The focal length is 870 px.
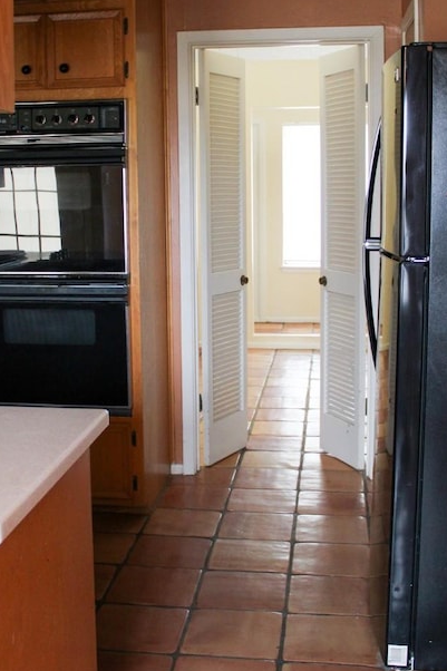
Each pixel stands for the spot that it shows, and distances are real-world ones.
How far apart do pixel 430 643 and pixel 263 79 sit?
20.9 feet

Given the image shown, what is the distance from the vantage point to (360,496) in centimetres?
399

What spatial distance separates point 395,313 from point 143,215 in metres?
1.47

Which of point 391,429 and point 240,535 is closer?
point 391,429

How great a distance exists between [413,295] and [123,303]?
1.46 m

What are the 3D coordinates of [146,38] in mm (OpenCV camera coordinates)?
(-333, -1290, 3676)

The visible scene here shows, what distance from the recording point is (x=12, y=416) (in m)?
1.93

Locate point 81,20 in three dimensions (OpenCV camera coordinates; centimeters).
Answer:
(-58, -129, 346)

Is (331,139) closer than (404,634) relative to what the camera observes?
No

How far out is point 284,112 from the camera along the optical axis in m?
8.12

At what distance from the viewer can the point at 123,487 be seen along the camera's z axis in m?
3.72

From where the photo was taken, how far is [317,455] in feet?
15.0

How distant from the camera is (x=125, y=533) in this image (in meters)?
3.58

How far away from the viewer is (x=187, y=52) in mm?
4043

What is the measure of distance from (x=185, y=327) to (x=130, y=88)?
124cm

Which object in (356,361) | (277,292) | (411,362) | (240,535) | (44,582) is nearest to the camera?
(44,582)

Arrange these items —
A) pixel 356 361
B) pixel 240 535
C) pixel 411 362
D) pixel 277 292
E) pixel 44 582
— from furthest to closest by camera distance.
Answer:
pixel 277 292, pixel 356 361, pixel 240 535, pixel 411 362, pixel 44 582

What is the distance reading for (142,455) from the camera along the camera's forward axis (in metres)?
3.69

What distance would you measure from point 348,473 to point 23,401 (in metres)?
1.62

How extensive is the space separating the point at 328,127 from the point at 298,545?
2078 millimetres

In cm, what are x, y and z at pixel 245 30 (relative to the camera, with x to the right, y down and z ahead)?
(11, -144, 401)

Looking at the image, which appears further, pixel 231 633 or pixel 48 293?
pixel 48 293

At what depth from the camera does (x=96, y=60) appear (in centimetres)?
346
